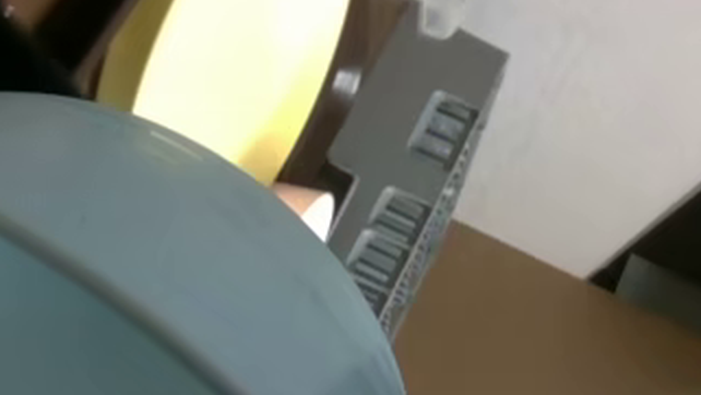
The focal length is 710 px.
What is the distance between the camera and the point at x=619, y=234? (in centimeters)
104.9 centimeters
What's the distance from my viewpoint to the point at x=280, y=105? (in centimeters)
38.7 centimeters
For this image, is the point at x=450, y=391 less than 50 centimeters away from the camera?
no
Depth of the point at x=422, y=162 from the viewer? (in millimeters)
581 millimeters
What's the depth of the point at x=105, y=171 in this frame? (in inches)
3.1 inches
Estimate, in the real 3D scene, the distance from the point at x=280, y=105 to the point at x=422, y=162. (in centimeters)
21.8 centimeters
